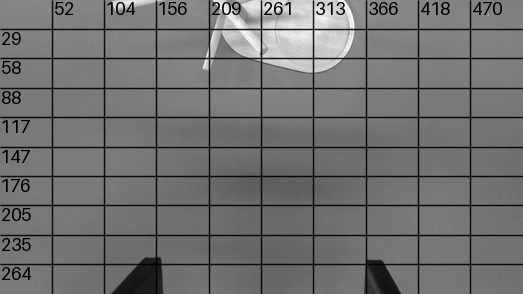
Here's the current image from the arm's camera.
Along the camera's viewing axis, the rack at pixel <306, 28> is 541 millimetres out.
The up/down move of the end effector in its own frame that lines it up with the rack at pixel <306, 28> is 194 millimetres up.
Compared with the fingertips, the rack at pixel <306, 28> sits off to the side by 41 millimetres to the right.
